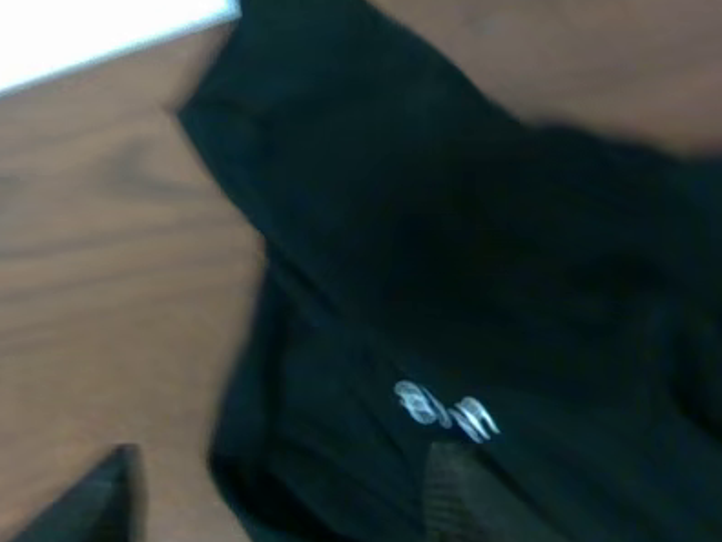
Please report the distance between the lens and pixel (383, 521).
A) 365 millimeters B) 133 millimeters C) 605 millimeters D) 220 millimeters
D
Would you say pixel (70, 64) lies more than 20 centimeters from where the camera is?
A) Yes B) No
A
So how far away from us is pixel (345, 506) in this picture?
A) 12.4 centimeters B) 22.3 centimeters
B
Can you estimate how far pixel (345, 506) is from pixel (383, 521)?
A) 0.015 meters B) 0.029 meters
A
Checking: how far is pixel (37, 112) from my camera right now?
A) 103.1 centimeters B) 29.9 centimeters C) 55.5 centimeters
B
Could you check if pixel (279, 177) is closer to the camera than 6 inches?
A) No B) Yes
A
